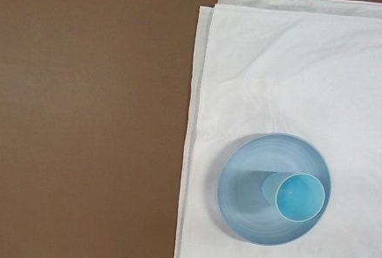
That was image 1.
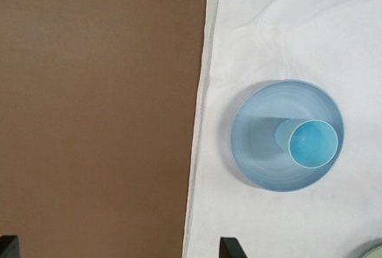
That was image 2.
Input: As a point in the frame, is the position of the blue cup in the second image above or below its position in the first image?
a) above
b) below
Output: a
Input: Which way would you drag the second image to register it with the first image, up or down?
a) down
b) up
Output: a
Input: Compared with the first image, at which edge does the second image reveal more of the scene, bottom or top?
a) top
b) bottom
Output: b
